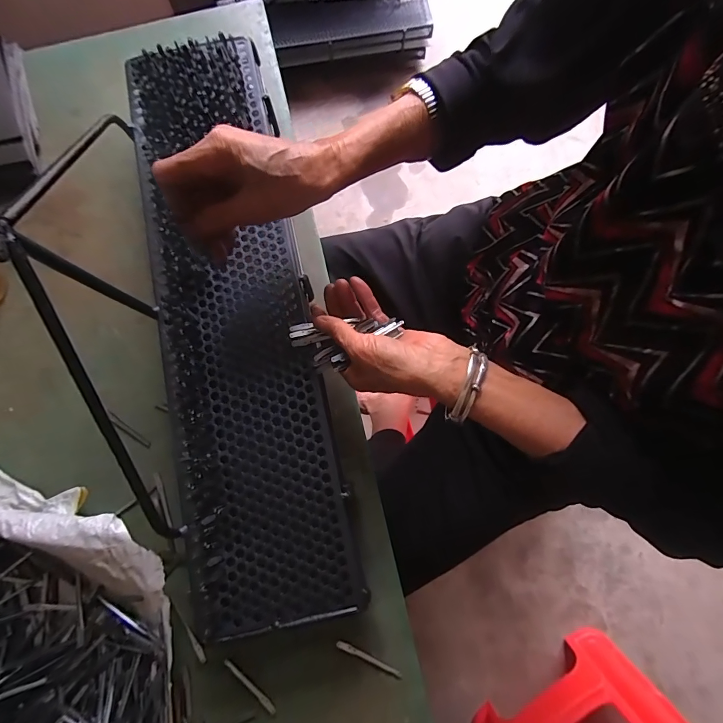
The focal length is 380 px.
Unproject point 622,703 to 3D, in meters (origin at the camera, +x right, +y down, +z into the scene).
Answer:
(0.503, 0.659, 0.723)

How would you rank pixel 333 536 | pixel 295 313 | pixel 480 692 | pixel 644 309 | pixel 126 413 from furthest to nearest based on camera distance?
pixel 480 692 → pixel 126 413 → pixel 295 313 → pixel 333 536 → pixel 644 309

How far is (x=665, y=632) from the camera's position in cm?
87.8

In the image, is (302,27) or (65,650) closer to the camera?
(65,650)

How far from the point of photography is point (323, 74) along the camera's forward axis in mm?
1135

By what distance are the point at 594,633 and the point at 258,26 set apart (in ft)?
4.433

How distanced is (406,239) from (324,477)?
1.075 feet

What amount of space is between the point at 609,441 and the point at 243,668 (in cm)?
39.6

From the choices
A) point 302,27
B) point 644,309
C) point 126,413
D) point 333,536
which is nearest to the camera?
point 644,309

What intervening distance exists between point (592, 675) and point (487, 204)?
95.7 cm

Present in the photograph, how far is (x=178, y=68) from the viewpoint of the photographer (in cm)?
39.6

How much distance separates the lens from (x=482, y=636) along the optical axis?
34.53 inches

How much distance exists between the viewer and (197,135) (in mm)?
385

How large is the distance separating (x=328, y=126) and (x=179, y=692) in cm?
136.6

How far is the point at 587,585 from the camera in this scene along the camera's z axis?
90.9 centimetres

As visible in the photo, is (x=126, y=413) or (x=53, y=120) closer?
(x=126, y=413)

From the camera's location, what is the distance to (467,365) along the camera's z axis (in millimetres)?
287

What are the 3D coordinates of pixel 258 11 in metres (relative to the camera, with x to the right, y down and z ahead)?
(-0.140, -0.475, 0.509)

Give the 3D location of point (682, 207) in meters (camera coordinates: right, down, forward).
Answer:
(0.166, -0.080, 0.194)

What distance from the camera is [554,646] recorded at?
87.8cm

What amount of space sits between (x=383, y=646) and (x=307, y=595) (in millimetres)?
120

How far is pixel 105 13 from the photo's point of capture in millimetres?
1337
